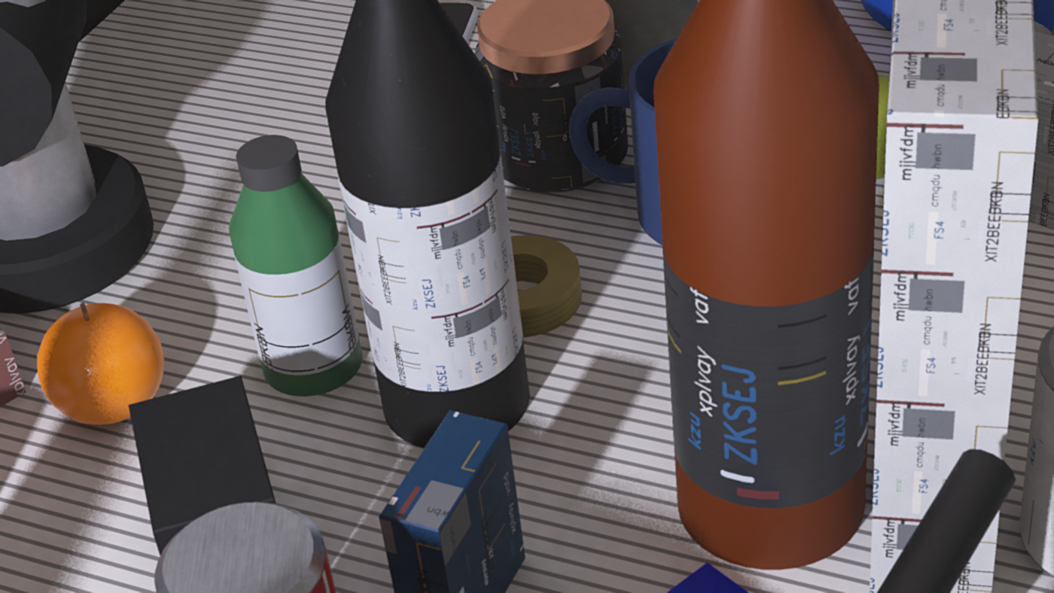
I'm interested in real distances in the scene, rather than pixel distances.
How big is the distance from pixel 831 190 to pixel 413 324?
23.8cm

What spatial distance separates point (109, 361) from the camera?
0.914m

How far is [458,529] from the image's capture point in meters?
0.768

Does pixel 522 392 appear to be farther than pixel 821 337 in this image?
Yes

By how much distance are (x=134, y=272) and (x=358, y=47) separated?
0.317 metres

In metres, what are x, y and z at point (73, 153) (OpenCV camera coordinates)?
(-0.254, -0.080, 1.023)

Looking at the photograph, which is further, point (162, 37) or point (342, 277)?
point (162, 37)

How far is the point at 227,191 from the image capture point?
3.631 ft

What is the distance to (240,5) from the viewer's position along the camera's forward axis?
128.5 cm

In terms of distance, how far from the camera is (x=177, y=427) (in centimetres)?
83.4

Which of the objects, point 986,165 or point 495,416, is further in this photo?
point 495,416

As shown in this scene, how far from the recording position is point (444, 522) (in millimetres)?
752

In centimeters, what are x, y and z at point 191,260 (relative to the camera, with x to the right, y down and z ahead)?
(-19.4, -2.1, 105.6)

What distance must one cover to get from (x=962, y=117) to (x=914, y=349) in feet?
0.347

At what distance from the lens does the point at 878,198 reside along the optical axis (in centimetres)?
104.1

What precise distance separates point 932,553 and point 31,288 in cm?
56.6

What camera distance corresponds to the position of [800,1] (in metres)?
0.677

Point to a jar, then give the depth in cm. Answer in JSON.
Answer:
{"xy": [549, 85], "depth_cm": 102.2}
